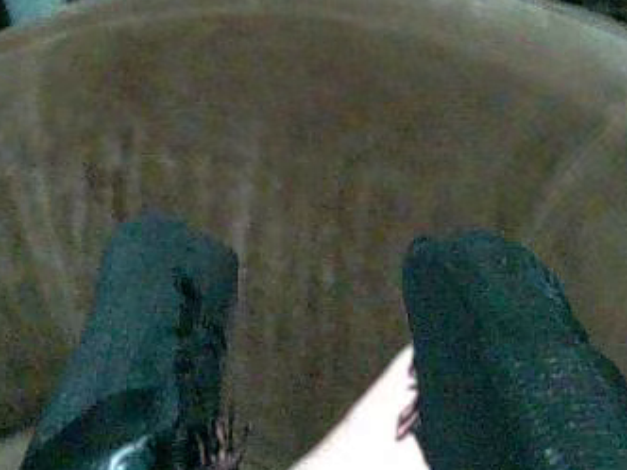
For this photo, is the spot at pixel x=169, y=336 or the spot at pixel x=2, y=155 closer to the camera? the spot at pixel x=169, y=336
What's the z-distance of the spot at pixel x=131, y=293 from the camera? 75 millimeters
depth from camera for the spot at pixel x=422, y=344 95 millimeters
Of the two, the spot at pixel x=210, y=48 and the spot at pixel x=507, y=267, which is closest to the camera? the spot at pixel x=507, y=267
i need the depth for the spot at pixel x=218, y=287 85 millimeters
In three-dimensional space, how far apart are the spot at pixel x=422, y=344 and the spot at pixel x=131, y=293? 38 millimeters
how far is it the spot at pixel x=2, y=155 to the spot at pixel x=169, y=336 611 millimeters
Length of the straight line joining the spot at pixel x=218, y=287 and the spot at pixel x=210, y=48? 519 millimeters
